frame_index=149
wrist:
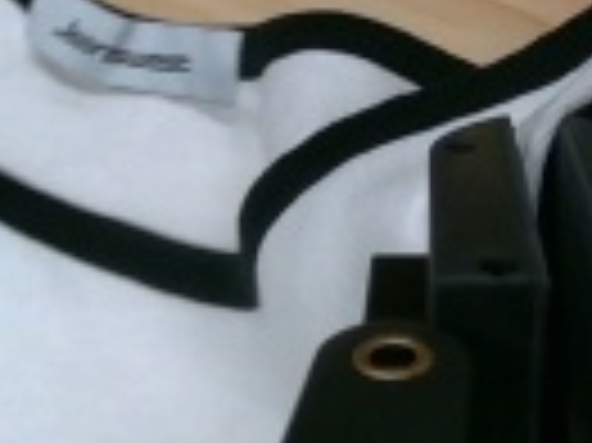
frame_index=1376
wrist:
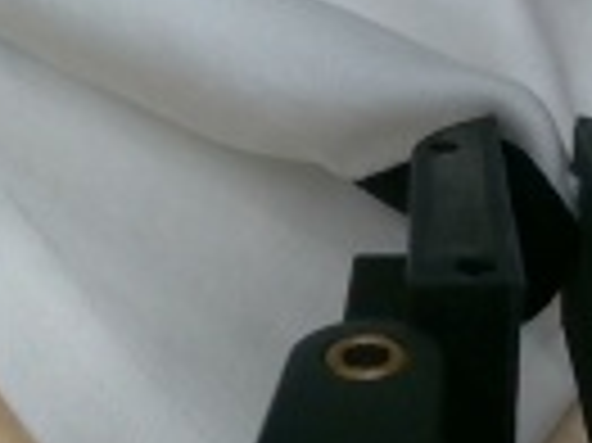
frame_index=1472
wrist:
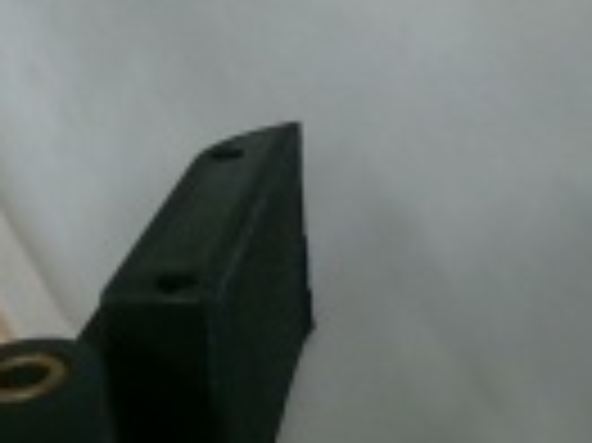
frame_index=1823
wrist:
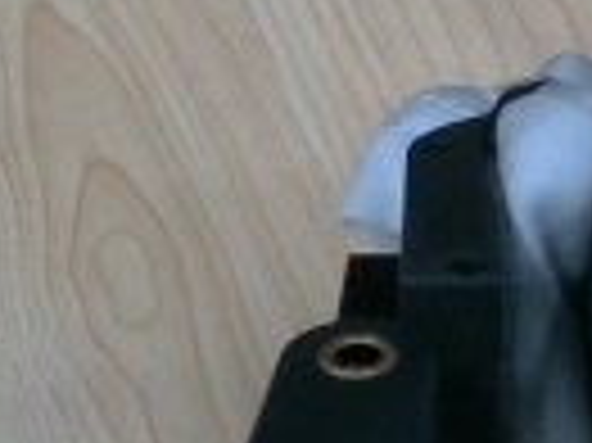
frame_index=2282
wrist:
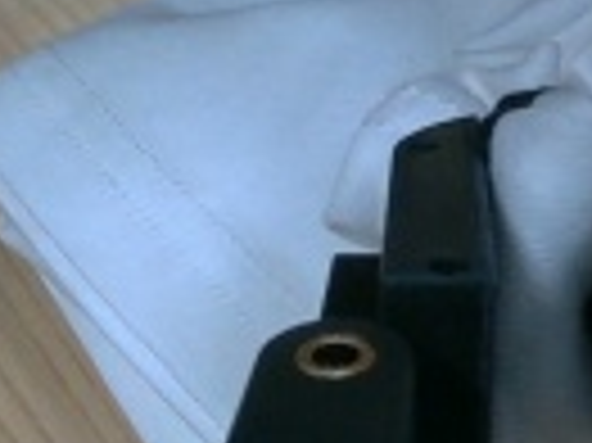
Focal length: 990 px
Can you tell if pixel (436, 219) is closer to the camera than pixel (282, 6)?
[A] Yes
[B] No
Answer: [A] Yes
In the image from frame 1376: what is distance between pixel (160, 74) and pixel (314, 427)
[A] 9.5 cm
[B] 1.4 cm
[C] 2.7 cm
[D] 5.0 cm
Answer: [A] 9.5 cm
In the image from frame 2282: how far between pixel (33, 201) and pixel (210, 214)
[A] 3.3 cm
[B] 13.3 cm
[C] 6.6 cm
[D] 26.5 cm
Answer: [A] 3.3 cm
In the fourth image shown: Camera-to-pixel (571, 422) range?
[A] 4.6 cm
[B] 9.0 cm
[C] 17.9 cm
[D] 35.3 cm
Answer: [B] 9.0 cm
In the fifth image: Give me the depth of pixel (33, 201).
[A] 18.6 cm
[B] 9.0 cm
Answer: [A] 18.6 cm
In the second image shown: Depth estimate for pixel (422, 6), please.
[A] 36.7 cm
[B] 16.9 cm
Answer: [B] 16.9 cm
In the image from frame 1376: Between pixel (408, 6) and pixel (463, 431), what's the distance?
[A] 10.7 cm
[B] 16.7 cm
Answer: [A] 10.7 cm
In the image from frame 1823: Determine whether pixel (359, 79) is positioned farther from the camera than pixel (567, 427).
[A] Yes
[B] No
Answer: [A] Yes
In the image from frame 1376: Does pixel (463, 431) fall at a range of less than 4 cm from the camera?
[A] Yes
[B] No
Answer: [B] No
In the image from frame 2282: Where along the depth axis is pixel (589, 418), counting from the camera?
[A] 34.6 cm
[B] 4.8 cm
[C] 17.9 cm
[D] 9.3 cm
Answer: [D] 9.3 cm
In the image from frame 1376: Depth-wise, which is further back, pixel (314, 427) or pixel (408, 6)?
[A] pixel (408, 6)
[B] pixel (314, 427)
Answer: [A] pixel (408, 6)
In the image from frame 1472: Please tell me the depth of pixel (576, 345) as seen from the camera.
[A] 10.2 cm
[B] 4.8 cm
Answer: [A] 10.2 cm
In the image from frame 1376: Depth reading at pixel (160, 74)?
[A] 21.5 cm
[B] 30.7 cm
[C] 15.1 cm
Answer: [C] 15.1 cm
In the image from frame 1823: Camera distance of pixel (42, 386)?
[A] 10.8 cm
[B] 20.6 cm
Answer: [B] 20.6 cm
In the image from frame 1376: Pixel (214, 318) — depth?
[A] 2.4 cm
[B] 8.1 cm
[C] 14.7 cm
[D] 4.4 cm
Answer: [C] 14.7 cm
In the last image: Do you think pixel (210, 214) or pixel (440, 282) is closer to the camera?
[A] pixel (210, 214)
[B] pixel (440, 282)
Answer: [B] pixel (440, 282)
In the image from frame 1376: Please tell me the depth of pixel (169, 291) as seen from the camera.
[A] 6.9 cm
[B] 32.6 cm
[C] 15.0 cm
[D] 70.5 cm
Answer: [C] 15.0 cm
